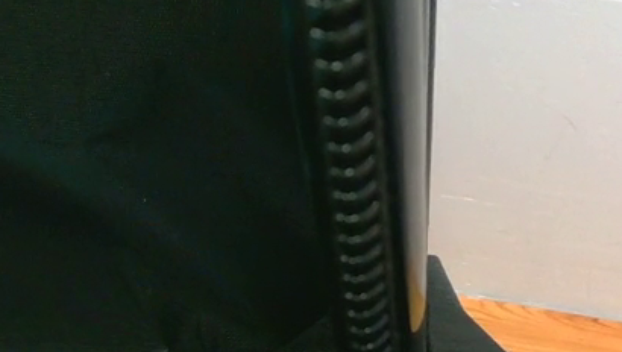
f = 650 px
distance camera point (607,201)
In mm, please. 405 mm
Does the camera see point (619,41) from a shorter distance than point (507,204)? yes
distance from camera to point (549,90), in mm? 379 mm
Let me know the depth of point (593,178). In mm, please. 399 mm
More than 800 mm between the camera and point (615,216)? no
